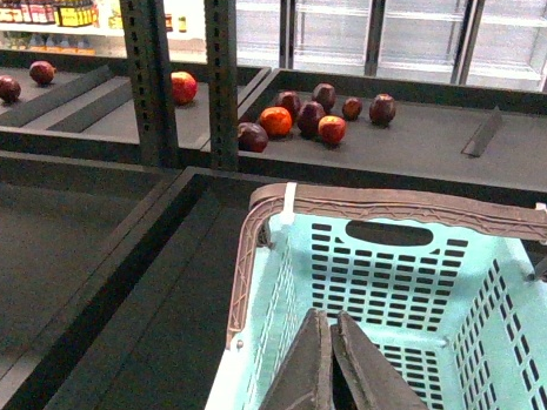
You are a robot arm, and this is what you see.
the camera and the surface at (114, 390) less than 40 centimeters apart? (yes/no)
no

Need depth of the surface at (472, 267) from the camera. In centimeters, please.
55.9 centimeters

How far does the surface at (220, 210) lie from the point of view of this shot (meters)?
0.926 meters

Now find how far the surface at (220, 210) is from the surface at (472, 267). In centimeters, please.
50.7 centimeters

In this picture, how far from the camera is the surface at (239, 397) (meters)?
0.359 meters

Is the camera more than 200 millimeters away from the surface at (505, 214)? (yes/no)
yes

